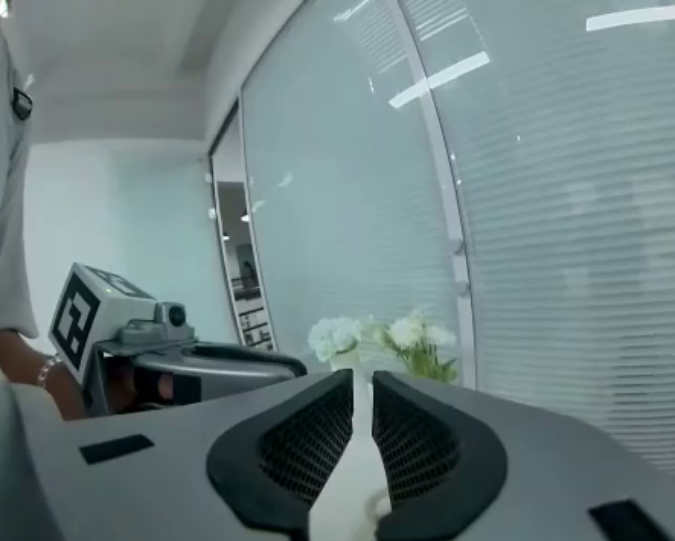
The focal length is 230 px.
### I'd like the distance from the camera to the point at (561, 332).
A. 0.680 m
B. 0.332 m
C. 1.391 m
B

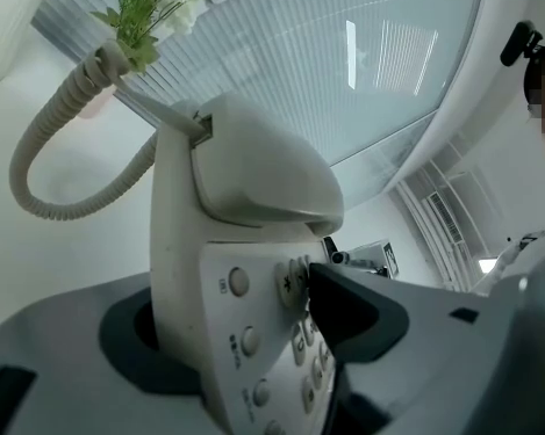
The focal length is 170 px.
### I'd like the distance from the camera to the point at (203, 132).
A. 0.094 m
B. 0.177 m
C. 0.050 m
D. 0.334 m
C

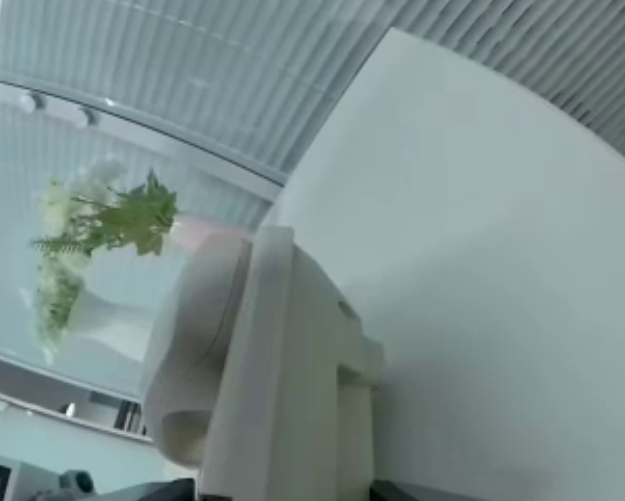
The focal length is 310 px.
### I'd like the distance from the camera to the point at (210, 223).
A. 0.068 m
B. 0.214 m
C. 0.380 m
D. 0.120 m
C

